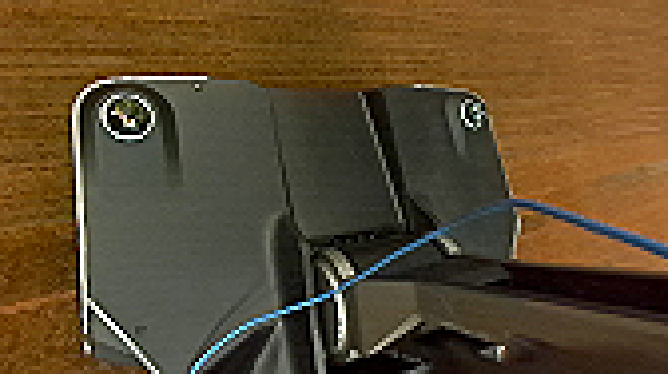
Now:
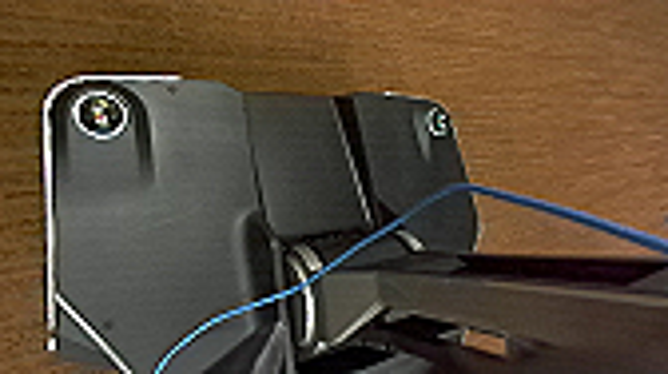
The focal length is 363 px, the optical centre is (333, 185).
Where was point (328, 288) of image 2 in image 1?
[361, 297]
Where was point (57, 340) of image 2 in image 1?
[93, 344]
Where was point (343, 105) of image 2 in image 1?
[371, 97]
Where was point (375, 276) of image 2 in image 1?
[414, 288]
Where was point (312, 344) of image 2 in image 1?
[344, 352]
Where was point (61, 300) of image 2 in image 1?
[93, 304]
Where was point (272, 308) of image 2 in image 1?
[302, 316]
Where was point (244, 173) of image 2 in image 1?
[272, 173]
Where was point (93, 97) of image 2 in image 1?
[121, 100]
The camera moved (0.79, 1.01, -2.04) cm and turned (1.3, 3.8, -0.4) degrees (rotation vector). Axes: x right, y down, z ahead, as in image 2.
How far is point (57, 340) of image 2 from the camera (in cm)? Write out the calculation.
Same point in image 1: (93, 344)
Lens distortion: small
With the camera's turn undone = (93, 344) rotated by (-1.3, -3.8, 0.4) degrees = (53, 360)
Disparity in y = 360 - 340 = 20 px
Pixels from centre = 360 - 185 = 175 px
Depth = (focal length * move down - pixels from centre * move ahead) / disparity = (363 * 1.01 - 175 * (-2.04)) / 20 = (366.63 - (-357)) / 20 = 723.63 / 20 = 36.2 cm
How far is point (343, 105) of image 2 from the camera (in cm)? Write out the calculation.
Same point in image 1: (371, 97)
Lens distortion: small
With the camera's turn undone = (371, 97) rotated by (-1.3, -3.8, 0.4) degrees = (347, 106)
Disparity in x = 347 - 343 = 4 px, too small to triangulate
Estimated depth ≈ 63.6 cm
